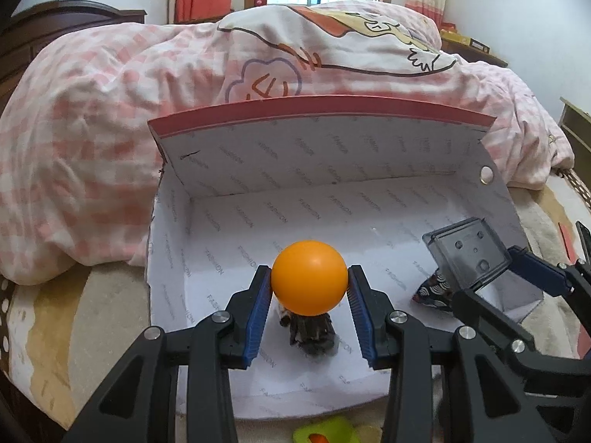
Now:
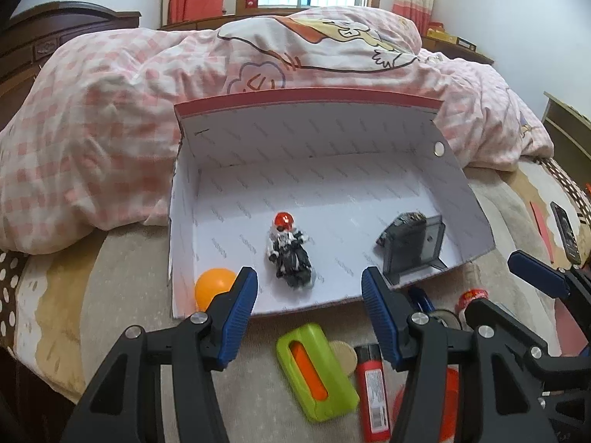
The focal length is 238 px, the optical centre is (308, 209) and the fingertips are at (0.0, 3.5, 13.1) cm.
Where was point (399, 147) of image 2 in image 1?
[438, 170]
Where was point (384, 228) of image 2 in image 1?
[424, 278]
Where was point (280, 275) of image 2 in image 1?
[295, 343]
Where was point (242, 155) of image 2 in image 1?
[245, 182]
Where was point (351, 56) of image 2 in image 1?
[383, 54]
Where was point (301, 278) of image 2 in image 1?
[322, 346]
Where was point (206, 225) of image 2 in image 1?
[200, 277]
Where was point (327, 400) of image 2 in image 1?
out of view
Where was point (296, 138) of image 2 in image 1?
[315, 159]
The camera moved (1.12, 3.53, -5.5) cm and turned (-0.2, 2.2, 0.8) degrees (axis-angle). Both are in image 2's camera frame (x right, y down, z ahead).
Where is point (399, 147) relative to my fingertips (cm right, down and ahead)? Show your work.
Match in image 1: (438, 170)
Lens distortion: too large to triangulate
Depth ≈ 28.2 cm
Right of the camera ≈ 11.7 cm
Down from the camera ≈ -8.0 cm
From the fingertips = (right, down, depth) - fingertips = (11.7, -8.0, 28.2) - (0.0, 3.5, 13.1) = (11.7, -11.5, 15.1) cm
If I closed now, would that point be between the fingertips? no
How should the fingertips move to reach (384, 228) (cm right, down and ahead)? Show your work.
Match in image 1: (424, 278)
Lens distortion: too large to triangulate
Depth ≈ 23.0 cm
Right of the camera ≈ 7.7 cm
Down from the camera ≈ 1.9 cm
From the fingertips = (right, down, depth) - fingertips = (7.7, 1.9, 23.0) - (0.0, 3.5, 13.1) = (7.7, -1.6, 9.9) cm
If I closed now, would that point be between the fingertips? no
